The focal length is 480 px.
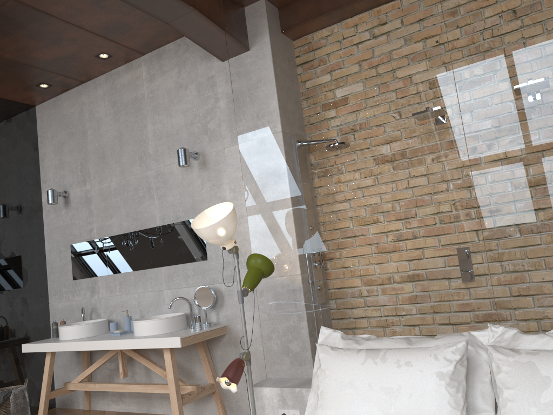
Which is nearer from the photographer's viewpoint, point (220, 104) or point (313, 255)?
point (313, 255)

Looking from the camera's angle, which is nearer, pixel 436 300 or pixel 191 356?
pixel 436 300

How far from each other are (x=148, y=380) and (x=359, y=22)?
356 centimetres

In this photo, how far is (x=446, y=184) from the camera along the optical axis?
2515 millimetres

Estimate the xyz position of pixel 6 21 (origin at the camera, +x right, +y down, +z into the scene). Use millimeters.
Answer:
(-2143, -1471, 3798)

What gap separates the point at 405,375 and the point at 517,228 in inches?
36.6

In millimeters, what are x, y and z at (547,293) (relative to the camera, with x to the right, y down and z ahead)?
(1279, 406, 2256)

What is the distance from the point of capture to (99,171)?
4909 millimetres

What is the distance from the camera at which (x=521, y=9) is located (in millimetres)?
2363

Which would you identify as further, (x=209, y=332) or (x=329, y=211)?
(x=209, y=332)

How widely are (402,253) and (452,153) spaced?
59 centimetres

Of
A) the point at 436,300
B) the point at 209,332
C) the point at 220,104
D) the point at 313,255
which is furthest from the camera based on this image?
the point at 220,104

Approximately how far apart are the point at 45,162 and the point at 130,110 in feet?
4.70

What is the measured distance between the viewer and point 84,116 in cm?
507

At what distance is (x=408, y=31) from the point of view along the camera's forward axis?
8.71ft

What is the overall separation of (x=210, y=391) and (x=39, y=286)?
8.19 feet

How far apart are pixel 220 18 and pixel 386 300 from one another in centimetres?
245

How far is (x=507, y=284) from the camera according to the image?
2347 millimetres

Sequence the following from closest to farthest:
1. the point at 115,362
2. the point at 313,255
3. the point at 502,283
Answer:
the point at 502,283
the point at 313,255
the point at 115,362

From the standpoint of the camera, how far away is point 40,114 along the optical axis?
5.48 meters

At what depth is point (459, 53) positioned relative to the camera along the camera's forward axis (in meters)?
2.51

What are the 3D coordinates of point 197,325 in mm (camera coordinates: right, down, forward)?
(-623, 930, 3773)

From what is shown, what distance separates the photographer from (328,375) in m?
2.21
